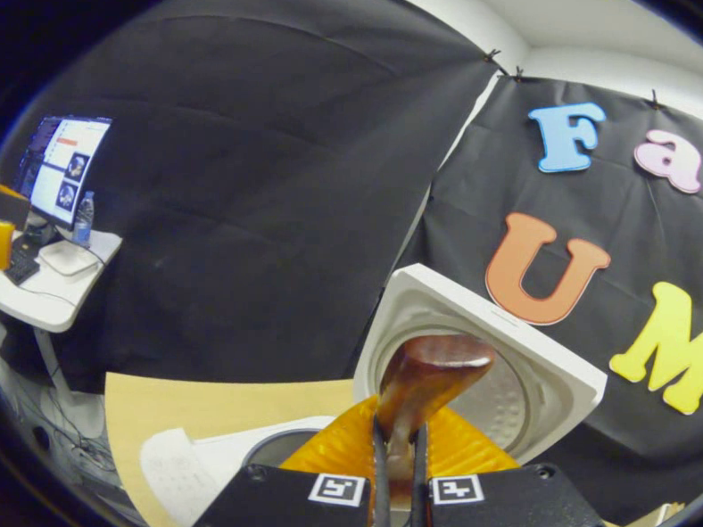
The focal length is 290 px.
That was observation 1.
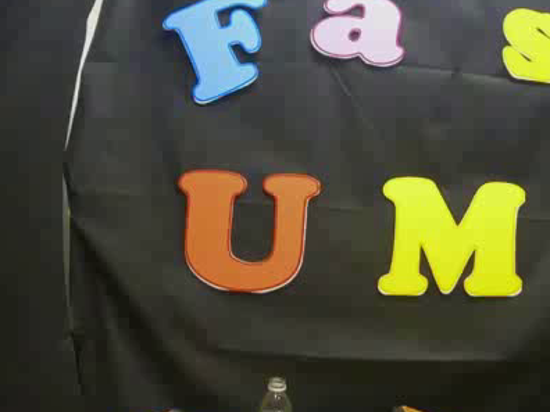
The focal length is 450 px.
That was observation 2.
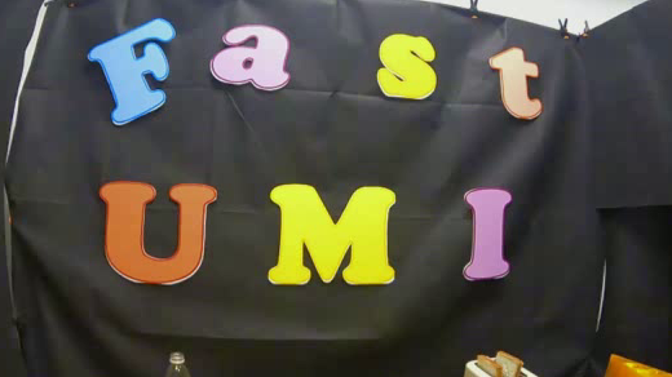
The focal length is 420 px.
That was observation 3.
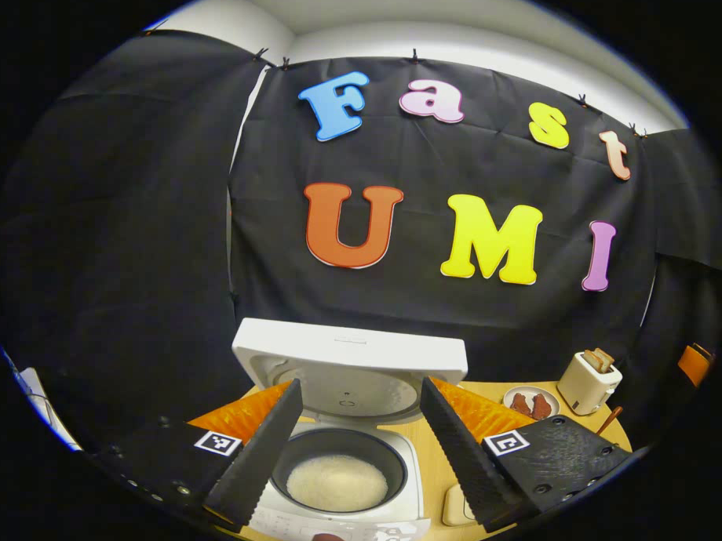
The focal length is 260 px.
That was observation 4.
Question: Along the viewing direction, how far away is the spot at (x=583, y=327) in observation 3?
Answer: 1075 mm.

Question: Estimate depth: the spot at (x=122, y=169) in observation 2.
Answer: 1012 mm.

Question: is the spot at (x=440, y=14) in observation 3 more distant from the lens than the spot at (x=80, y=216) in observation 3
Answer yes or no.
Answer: Yes.

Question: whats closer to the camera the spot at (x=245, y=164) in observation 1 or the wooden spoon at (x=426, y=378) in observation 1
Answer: The wooden spoon at (x=426, y=378) in observation 1.

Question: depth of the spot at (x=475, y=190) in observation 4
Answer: 706 mm.

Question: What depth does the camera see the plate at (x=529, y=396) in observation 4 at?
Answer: 522 mm.

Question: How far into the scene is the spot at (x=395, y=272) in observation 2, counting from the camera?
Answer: 932 mm.

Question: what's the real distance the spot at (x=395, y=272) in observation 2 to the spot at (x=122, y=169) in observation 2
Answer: 683 mm.

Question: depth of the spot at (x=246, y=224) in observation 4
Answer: 796 mm.

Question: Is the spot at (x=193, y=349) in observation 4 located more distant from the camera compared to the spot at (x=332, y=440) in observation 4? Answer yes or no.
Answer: Yes.

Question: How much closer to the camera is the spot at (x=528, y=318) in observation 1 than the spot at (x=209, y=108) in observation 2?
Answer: 388 mm.

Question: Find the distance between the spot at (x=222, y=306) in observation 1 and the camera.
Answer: 995 mm.

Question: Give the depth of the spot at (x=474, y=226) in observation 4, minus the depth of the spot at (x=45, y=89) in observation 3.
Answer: -231 mm.

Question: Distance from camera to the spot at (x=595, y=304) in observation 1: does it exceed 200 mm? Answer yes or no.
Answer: Yes.

